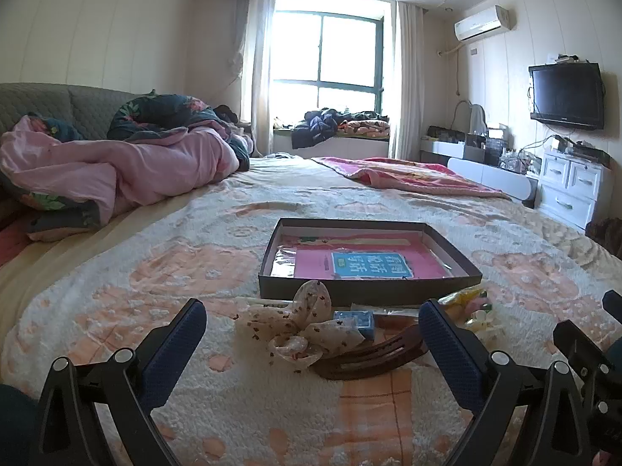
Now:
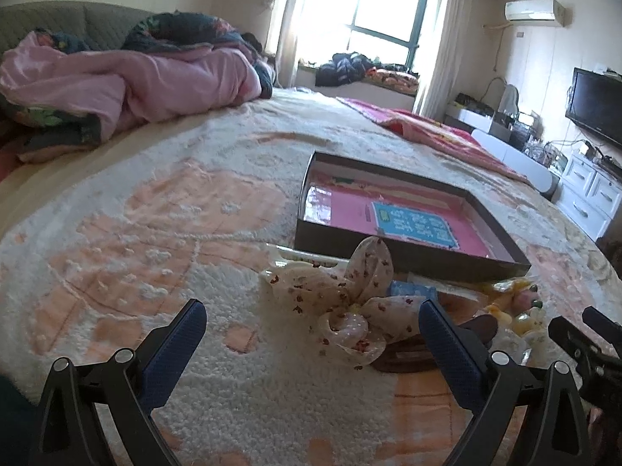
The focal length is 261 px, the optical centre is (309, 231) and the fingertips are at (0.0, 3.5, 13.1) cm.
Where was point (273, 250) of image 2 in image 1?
[241, 300]
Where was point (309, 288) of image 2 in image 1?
[262, 322]
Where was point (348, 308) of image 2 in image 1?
[295, 334]
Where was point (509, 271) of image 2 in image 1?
[458, 285]
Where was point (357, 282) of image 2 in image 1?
[301, 314]
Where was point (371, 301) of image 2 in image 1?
[310, 326]
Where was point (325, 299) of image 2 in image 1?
[275, 328]
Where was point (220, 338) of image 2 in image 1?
[204, 362]
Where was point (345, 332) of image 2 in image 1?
[286, 347]
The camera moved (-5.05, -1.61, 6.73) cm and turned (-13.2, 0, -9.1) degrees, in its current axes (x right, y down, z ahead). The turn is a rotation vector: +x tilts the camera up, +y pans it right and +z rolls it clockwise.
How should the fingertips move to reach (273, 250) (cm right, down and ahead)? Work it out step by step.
Same point in image 1: (241, 300)
Lens distortion: too large to triangulate
Estimated depth ≈ 20.9 cm
Right of the camera = (x - centre x) × depth / focal length = (273 - 309) × 20.9 / 261 = -2.9 cm
Down from the camera = (y - centre y) × depth / focal length = (250 - 231) × 20.9 / 261 = 1.5 cm
Offset = (right, down, depth) - fingertips = (-2.9, 1.5, 20.9) - (0.0, 3.5, 13.1) = (-2.9, -2.0, 7.8) cm
Between the fingers? no
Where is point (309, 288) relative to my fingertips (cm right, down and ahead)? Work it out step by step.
Same point in image 1: (262, 322)
Lens distortion: too large to triangulate
Estimated depth ≈ 16.6 cm
Right of the camera = (x - centre x) × depth / focal length = (309 - 309) × 16.6 / 261 = 0.0 cm
Down from the camera = (y - centre y) × depth / focal length = (288 - 231) × 16.6 / 261 = 3.6 cm
Offset = (right, down, depth) - fingertips = (0.0, 3.6, 16.6) - (0.0, 3.5, 13.1) = (0.0, 0.1, 3.5) cm
Between the fingers? no
